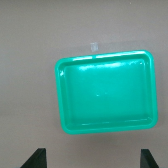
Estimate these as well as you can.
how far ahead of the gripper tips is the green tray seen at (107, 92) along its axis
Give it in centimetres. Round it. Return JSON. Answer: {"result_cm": 40}
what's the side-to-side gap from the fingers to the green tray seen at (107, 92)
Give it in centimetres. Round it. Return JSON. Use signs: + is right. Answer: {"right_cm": 2}
